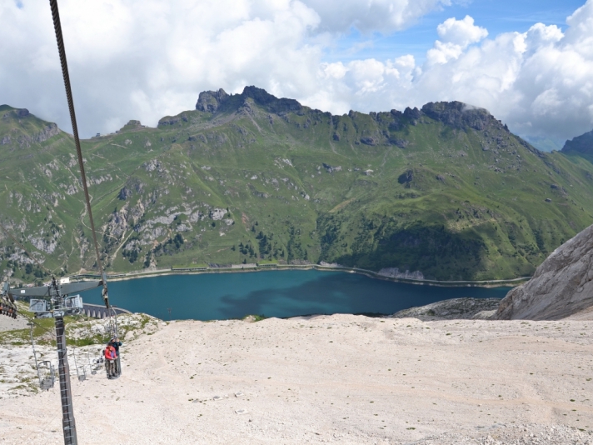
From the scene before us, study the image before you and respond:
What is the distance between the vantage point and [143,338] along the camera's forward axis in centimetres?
6206

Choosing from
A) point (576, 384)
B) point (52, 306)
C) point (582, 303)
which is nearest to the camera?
point (52, 306)

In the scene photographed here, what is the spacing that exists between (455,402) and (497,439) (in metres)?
9.79

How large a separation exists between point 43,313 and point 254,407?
22940 millimetres

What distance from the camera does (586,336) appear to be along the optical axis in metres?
47.6

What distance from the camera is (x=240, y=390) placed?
4322 centimetres

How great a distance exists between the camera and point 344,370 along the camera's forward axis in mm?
46395

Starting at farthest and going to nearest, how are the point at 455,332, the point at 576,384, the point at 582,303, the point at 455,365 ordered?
the point at 582,303
the point at 455,332
the point at 455,365
the point at 576,384

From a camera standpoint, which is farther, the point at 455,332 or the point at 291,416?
the point at 455,332

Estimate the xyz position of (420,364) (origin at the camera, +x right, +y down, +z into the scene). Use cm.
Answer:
(1218, 1399, 4585)

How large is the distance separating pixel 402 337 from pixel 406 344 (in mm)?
2475

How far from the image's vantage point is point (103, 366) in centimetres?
5075

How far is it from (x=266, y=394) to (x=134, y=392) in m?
12.6

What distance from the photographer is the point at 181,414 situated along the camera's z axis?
3733cm

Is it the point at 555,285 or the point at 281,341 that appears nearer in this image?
the point at 281,341

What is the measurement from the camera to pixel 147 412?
38.0 metres

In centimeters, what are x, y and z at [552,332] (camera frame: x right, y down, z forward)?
(2781, 1190, 5054)

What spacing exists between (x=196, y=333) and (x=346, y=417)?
3318 centimetres

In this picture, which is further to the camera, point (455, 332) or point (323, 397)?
point (455, 332)

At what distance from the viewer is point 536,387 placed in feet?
123

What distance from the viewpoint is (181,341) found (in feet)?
197

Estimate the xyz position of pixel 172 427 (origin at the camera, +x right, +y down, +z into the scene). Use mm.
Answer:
(-9242, 15285, 34825)

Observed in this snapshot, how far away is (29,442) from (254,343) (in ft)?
95.5
